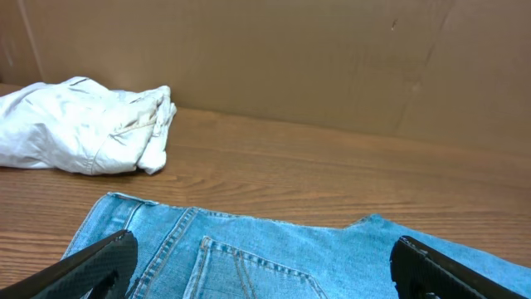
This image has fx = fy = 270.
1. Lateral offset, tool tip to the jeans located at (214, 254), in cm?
Something like 5.3 cm left.
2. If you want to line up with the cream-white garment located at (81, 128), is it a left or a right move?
Easy: left.
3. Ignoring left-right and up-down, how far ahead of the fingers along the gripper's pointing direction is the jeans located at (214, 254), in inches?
Around 5.0 in to go.
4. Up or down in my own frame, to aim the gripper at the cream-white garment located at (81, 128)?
You'd move down.
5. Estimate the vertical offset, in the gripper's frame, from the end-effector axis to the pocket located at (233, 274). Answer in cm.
It's 14.5 cm down in the gripper's frame.
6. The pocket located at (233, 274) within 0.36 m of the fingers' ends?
yep
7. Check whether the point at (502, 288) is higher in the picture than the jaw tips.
Nope.
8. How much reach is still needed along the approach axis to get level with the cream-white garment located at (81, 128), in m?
Still 0.266 m.
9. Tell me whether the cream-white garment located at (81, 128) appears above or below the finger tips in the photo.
The cream-white garment located at (81, 128) appears above the finger tips in the photo.
